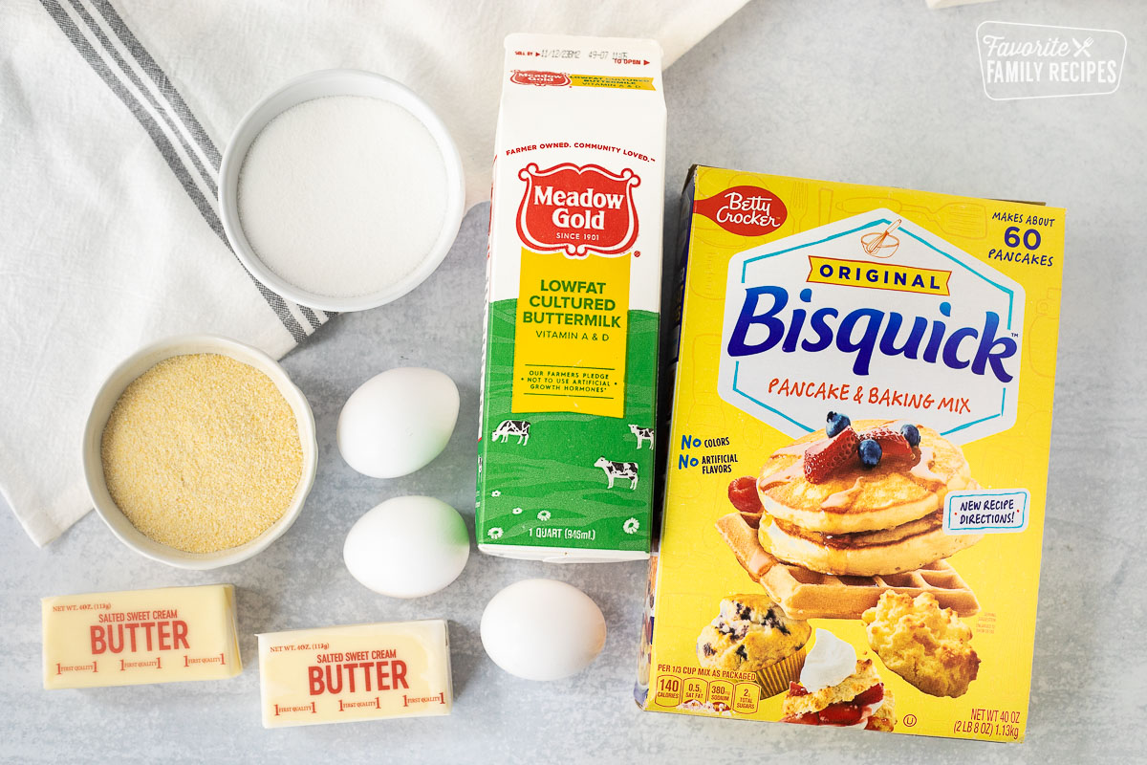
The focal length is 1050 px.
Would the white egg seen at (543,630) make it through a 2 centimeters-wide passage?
nope
